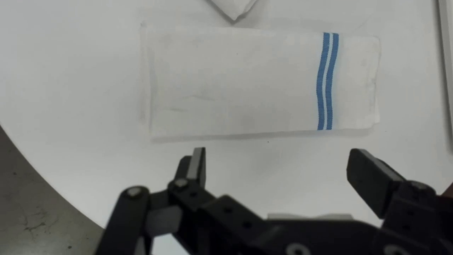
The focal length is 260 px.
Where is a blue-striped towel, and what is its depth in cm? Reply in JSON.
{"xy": [239, 80], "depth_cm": 34.7}
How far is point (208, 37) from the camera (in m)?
0.325
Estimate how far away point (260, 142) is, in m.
0.382
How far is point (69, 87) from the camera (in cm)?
29.7
